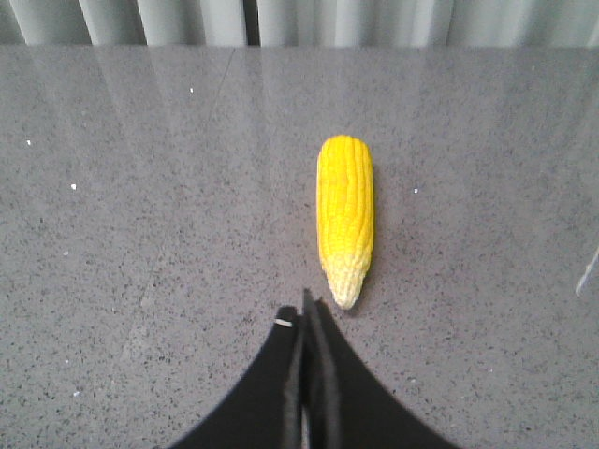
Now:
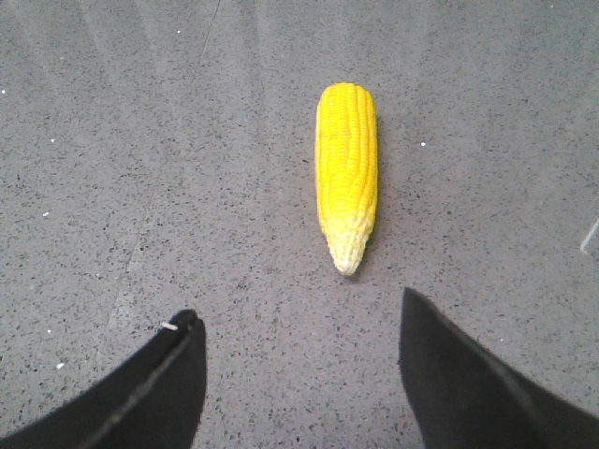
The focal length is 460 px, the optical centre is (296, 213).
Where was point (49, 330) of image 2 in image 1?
[66, 360]
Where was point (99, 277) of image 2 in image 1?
[114, 311]
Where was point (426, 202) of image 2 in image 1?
[419, 243]
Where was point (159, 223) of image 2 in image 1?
[171, 261]
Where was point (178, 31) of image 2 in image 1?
[191, 89]
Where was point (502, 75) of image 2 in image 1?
[487, 129]
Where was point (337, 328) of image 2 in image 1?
hidden
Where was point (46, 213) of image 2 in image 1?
[66, 253]
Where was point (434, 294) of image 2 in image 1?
[427, 327]
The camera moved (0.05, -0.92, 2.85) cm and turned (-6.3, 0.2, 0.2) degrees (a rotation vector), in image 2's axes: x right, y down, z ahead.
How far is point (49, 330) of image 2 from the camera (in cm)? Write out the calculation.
Match in image 1: (66, 360)
Lens distortion: small
Without the rotation = (66, 360) rotated by (6.3, -0.2, -0.2) degrees = (71, 307)
Shift in y = 307 - 330 = -23 px
Pixels from centre = 307 - 213 = 94 px
Depth = (focal length * move down - pixels from centre * move ahead) / shift = (460 * (-0.92) - 94 * 2.85) / (-23) = (-423.2 - 267.9) / (-23) = -691.1 / (-23) = 30.0 cm
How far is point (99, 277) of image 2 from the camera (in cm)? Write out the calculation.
Match in image 1: (114, 311)
Lens distortion: small
Without the rotation = (114, 311) rotated by (6.3, -0.2, -0.2) degrees = (116, 260)
Shift in x = 116 - 99 = 17 px
Pixels from centre = 116 - 296 = -180 px
Depth = (focal length * move right - pixels from centre * move ahead) / shift = (460 * 0.05 - (-180) * 2.85) / 17 = (23 - (-513)) / 17 = 536 / 17 = 31.5 cm
